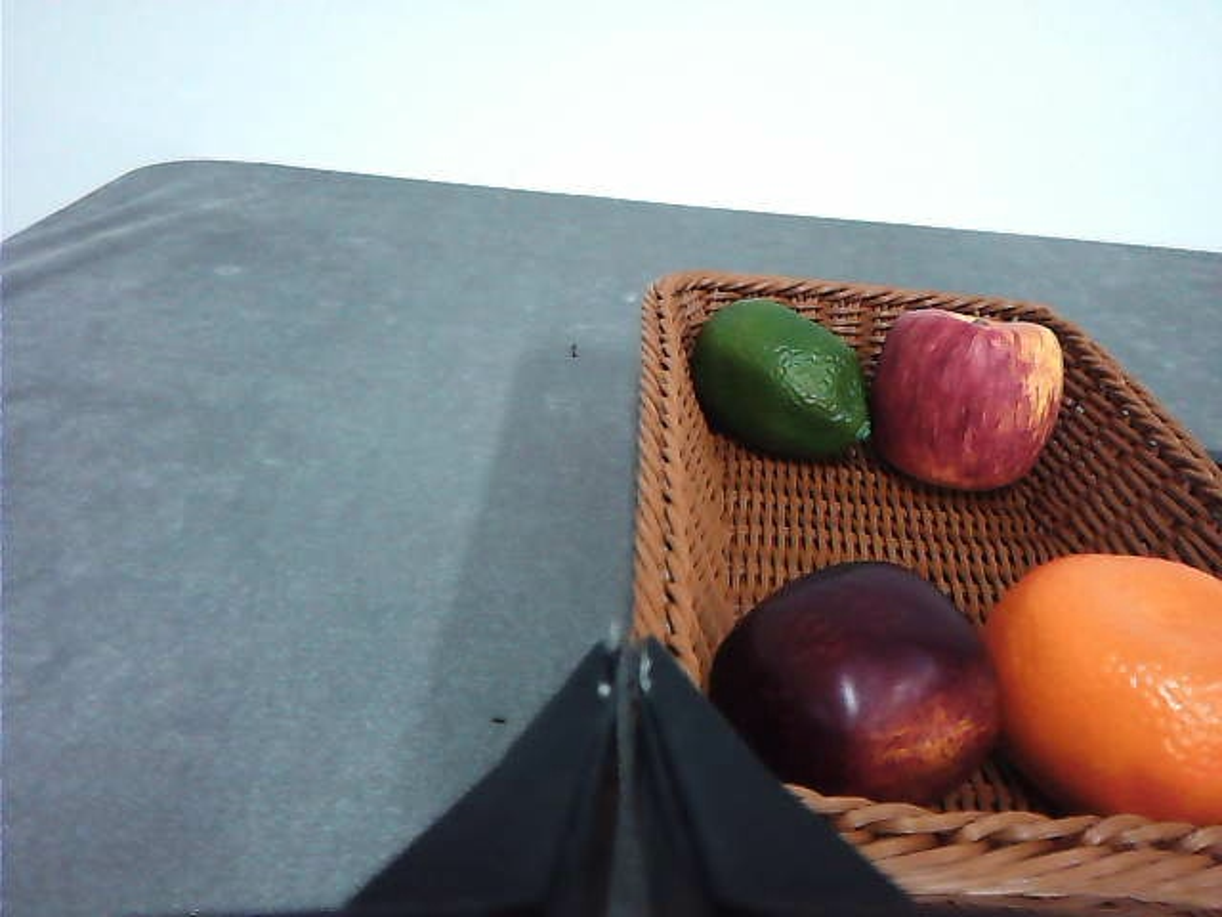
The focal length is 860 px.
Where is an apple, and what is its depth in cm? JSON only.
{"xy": [965, 392], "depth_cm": 32.4}
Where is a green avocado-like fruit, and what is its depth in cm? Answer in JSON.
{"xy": [778, 381], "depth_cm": 34.6}
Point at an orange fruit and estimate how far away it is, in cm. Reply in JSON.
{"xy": [1104, 640], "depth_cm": 21.1}
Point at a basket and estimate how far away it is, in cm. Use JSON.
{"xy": [736, 520], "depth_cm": 33.3}
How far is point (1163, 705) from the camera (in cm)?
19.8
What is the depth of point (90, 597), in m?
0.285
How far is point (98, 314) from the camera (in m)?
0.453
